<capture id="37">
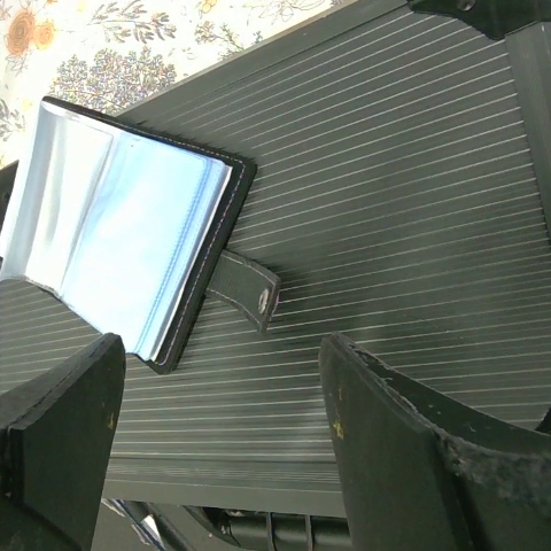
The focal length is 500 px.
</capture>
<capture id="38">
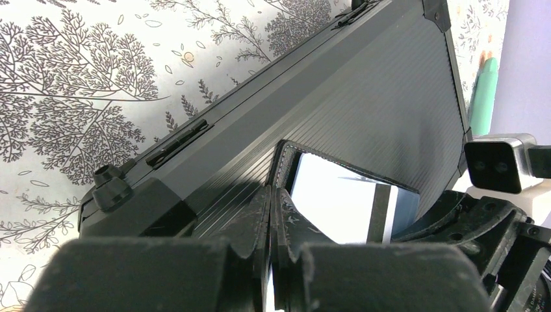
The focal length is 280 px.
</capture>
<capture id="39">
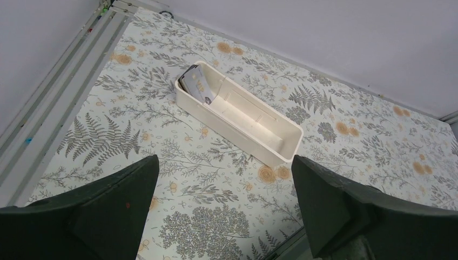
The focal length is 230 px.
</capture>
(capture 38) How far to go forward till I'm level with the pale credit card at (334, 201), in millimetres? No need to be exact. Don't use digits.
nine millimetres
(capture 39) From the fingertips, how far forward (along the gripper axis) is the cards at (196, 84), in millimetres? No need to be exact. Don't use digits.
two hundred ninety-seven millimetres
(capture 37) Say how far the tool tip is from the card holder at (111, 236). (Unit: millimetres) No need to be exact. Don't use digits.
one hundred seventeen millimetres
